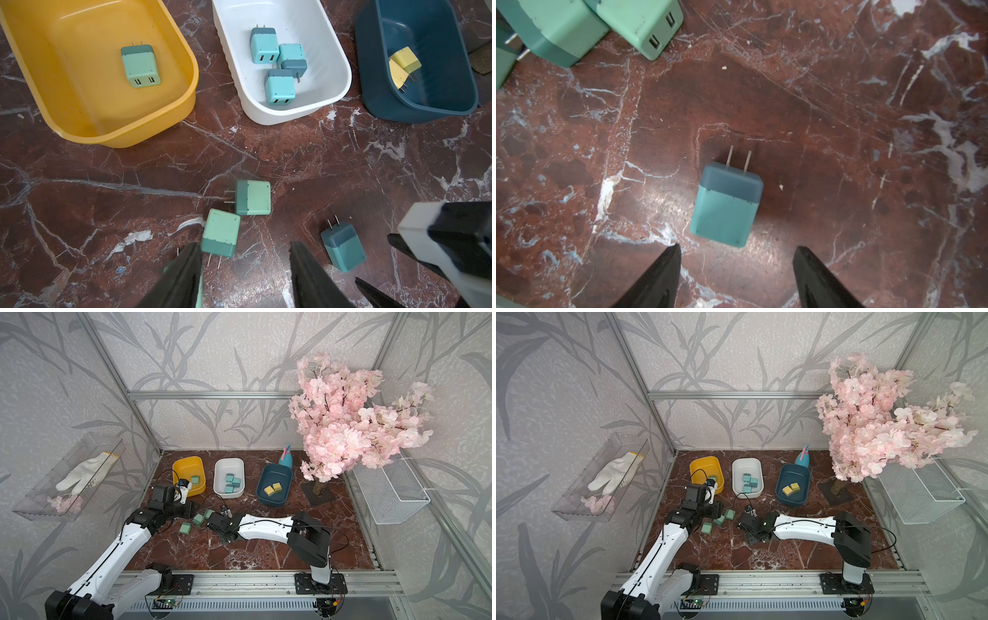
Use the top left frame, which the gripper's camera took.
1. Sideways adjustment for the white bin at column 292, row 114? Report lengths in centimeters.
6.1 cm to the right
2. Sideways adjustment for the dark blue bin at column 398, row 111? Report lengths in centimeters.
24.4 cm to the right
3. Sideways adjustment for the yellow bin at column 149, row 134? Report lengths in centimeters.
12.3 cm to the left
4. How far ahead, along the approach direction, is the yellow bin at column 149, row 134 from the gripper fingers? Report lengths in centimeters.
14.6 cm
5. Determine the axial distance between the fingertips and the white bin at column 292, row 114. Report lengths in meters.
0.154 m
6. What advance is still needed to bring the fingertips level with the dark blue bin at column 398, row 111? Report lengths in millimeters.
208 mm
